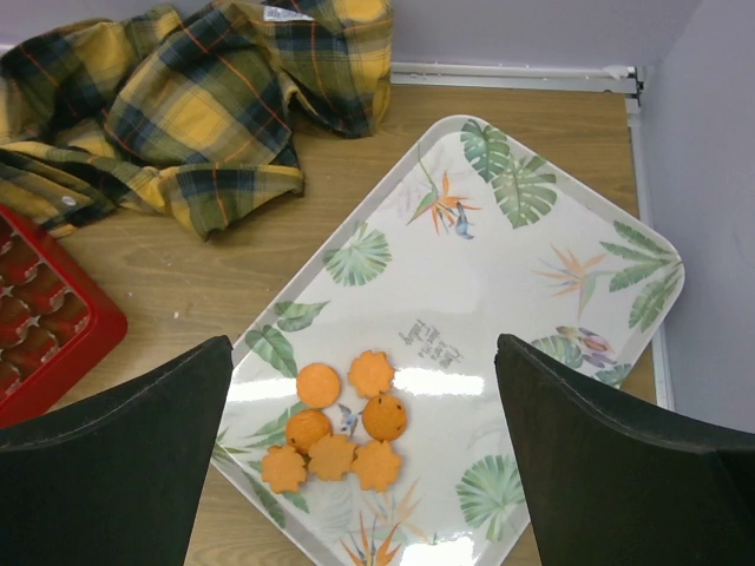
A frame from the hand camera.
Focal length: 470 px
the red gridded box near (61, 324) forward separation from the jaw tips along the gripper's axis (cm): 17.3
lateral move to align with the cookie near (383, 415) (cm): right 1.0
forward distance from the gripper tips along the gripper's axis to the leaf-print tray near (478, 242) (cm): 26.5
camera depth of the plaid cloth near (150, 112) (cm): 46.4
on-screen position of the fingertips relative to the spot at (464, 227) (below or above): below
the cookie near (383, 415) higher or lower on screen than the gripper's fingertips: lower
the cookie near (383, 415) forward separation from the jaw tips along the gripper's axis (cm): 10.1
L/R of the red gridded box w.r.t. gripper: left
